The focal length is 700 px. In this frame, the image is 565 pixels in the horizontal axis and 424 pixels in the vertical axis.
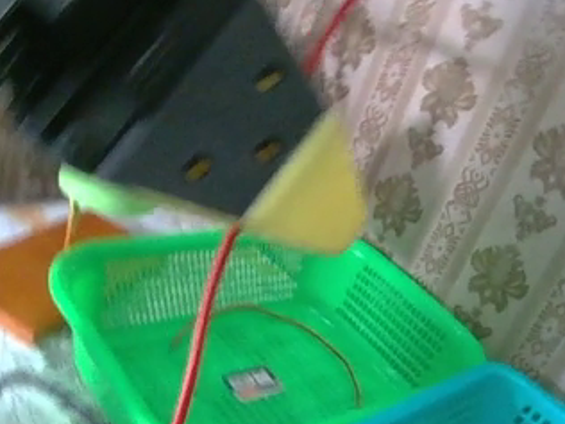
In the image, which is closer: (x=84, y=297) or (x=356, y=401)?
(x=84, y=297)

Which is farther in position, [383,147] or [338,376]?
[383,147]

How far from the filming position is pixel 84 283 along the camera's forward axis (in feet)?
1.992

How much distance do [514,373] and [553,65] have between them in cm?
28.5

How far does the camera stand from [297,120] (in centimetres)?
16.9

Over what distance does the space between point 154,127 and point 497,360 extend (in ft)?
2.034

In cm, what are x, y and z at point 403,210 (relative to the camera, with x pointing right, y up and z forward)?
(13.3, 0.2, 77.1)

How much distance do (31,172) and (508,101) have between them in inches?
23.08

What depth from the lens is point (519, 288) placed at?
680 millimetres

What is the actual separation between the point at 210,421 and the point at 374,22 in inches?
18.03

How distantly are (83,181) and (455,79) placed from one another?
605mm

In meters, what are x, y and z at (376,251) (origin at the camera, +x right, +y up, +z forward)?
(0.105, -0.044, 0.780)

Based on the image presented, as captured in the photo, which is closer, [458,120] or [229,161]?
[229,161]

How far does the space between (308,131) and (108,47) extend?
50 mm

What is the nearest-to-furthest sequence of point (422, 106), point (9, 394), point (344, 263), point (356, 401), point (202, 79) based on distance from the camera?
point (202, 79) → point (9, 394) → point (356, 401) → point (422, 106) → point (344, 263)

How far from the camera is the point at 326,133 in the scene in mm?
170

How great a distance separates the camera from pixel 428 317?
0.722 metres

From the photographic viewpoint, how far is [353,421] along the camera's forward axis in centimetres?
52.1

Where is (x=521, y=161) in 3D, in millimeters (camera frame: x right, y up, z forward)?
(230, 48, 669)

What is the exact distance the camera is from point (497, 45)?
676 millimetres

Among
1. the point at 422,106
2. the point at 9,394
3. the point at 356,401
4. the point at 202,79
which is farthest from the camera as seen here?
the point at 422,106

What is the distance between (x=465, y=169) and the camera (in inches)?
28.05

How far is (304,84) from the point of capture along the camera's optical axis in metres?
0.169
